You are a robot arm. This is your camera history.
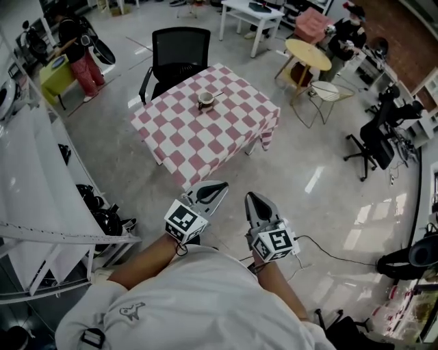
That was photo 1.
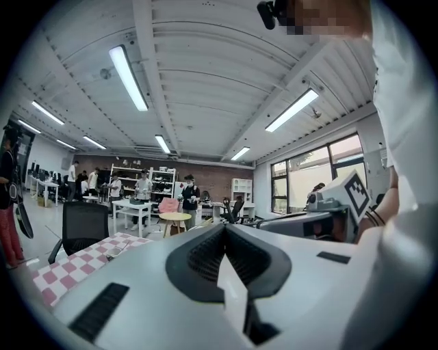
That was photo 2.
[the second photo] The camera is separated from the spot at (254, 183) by 5.18 meters.
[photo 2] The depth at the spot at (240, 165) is 4.98 meters.
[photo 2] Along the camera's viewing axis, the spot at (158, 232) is 2.25 meters out.
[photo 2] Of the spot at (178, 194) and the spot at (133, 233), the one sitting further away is the spot at (178, 194).
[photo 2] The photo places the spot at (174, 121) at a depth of 2.34 meters.
